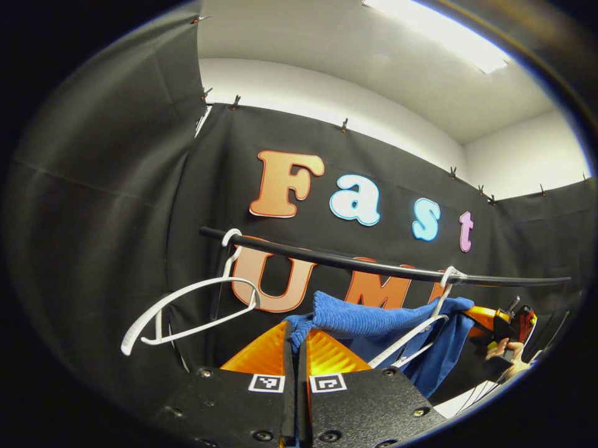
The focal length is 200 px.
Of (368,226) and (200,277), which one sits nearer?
(200,277)

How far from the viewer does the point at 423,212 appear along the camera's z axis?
87.9 cm

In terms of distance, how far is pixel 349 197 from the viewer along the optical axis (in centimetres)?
83.5

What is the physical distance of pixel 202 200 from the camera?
0.74 meters

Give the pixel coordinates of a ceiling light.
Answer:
(441, 34)

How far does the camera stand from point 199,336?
0.70 m

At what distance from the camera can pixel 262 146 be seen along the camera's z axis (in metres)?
0.81

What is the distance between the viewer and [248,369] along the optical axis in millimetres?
70

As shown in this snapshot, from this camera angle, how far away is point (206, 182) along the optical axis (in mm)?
753

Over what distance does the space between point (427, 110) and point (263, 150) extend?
1554 mm

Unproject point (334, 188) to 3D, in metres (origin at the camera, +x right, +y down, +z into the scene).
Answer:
(0.154, -0.175, 0.833)

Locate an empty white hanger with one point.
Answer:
[189,308]

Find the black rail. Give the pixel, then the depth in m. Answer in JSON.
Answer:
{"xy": [373, 266], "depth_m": 0.252}

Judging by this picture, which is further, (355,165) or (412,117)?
(412,117)

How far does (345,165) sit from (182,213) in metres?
0.75

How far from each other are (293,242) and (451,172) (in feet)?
3.90

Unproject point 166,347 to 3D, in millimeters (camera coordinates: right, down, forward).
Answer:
(-578, 612, 557)

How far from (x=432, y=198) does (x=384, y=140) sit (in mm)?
472

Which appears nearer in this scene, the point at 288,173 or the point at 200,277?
the point at 200,277

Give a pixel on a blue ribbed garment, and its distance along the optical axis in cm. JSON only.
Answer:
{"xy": [373, 321], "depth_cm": 13.8}

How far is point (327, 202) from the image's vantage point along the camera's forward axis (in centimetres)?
81.2
